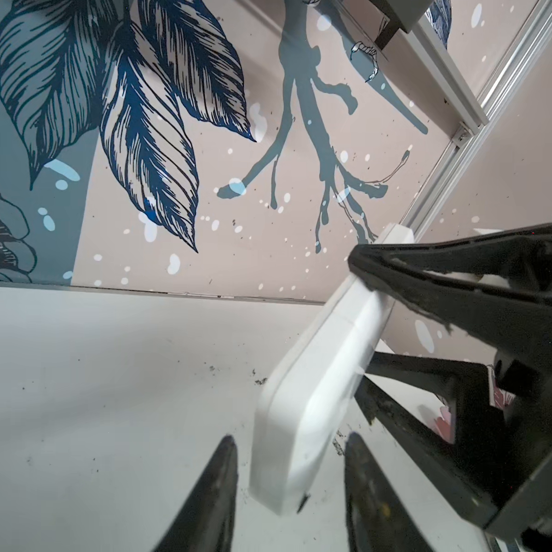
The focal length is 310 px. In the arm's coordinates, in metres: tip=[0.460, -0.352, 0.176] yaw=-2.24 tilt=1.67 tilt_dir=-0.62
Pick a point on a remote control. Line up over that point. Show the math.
Remote control: pixel (308, 382)
Spot straight below the gripper: (286, 448)
Gap right in the image: about -0.005 m (measured in the arm's xy plane; from this camera angle, the point appears right of the landing spot)
Gap up in the image: about 0.000 m
Image right, in the arm's axes = (cos(yaw), sin(yaw)) = (cos(-2.24), sin(-2.24)) = (-0.620, -0.784)
Image up, in the arm's axes = (-sin(yaw), cos(yaw)) = (0.784, -0.620)
Move = gap right * image right + gap up * image up = -0.005 * (-0.620, -0.784) + 0.000 * (0.784, -0.620) = (0.003, 0.004) m
New position = tip + move = (0.460, -0.352) + (0.003, 0.004) = (0.463, -0.348) m
Length of the move = sqrt(0.003^2 + 0.004^2) = 0.005 m
Lined up to begin with (within 0.02 m)? 0.005 < 0.02, so yes
